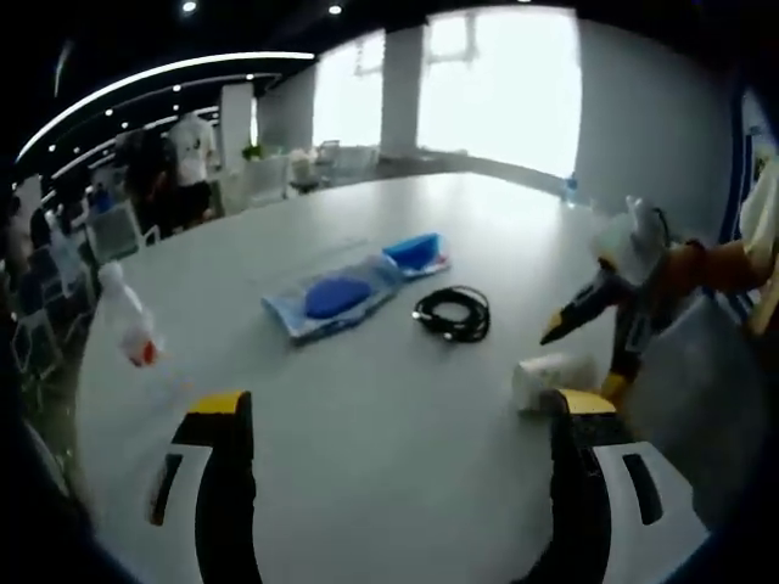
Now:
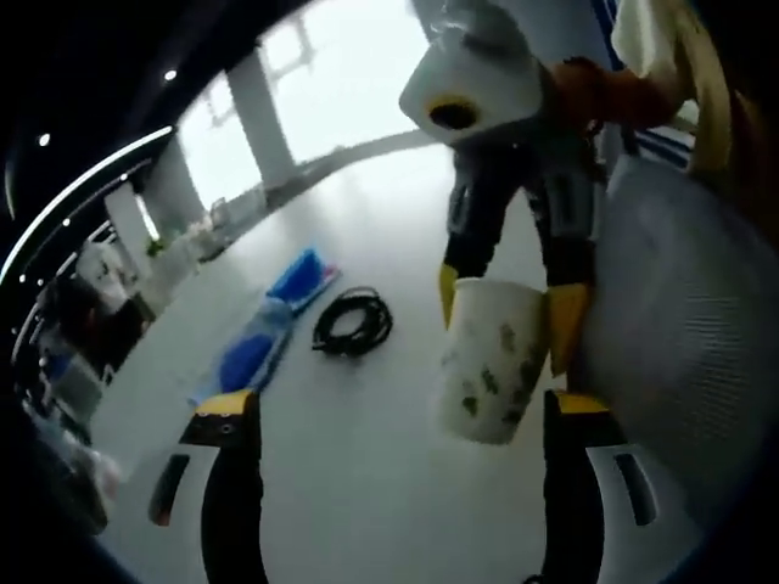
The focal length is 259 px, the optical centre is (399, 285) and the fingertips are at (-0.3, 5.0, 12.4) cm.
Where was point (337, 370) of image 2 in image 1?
[433, 345]
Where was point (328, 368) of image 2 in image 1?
[424, 339]
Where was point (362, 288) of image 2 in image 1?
[473, 291]
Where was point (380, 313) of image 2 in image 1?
[481, 318]
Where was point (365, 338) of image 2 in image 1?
[465, 331]
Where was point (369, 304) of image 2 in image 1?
[475, 307]
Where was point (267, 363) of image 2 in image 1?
[363, 308]
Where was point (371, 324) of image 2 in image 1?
[472, 322]
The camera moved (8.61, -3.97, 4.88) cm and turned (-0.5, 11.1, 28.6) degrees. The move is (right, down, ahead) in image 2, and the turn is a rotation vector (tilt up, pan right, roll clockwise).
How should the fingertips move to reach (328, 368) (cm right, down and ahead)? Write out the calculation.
Match in image 1: (424, 339)
Lens distortion: too large to triangulate
Estimated depth: about 29.4 cm
Right of the camera: about -8.6 cm
Down from the camera: about 9.9 cm
From the fingertips = (right, down, depth) - fingertips = (-8.6, 9.9, 29.4) - (-0.3, 5.0, 12.4) = (-8.3, 4.9, 17.0) cm
Would closing now pinch that exact spot? no
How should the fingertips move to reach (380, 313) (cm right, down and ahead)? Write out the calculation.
Match in image 1: (481, 318)
Lens distortion: too large to triangulate
Estimated depth: about 33.8 cm
Right of the camera = (x - centre x) * depth / focal length = (380 - 399) * 33.8 / 259 = -2.5 cm
Down from the camera = (y - centre y) * depth / focal length = (313 - 285) * 33.8 / 259 = 3.7 cm
From the fingertips = (right, down, depth) - fingertips = (-2.5, 3.7, 33.8) - (-0.3, 5.0, 12.4) = (-2.2, -1.3, 21.4) cm
Would closing now pinch that exact spot? no
